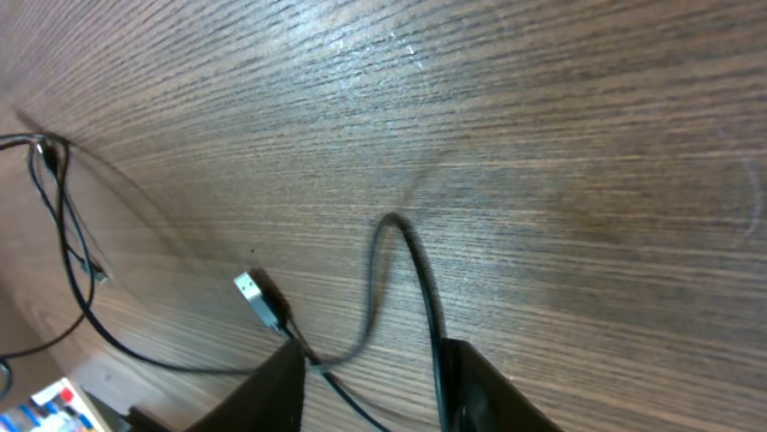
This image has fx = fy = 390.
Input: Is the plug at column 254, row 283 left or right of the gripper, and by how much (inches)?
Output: left 2.6 inches
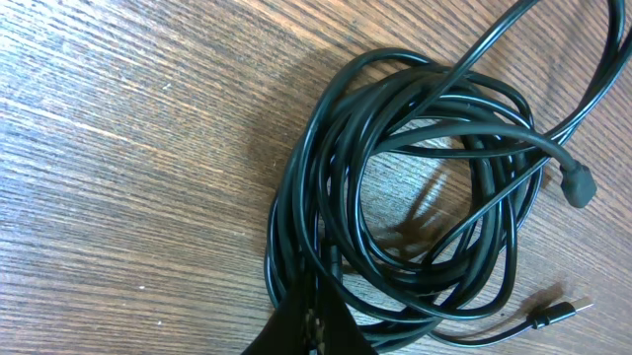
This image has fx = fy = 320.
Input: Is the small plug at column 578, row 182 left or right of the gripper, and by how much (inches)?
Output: right 4.1 inches
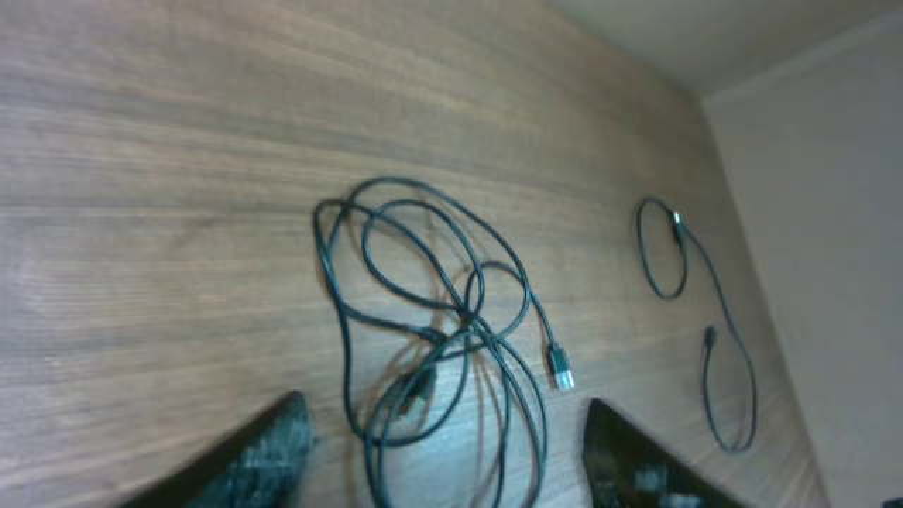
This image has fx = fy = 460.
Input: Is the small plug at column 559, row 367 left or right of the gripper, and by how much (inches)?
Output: right 3.2 inches
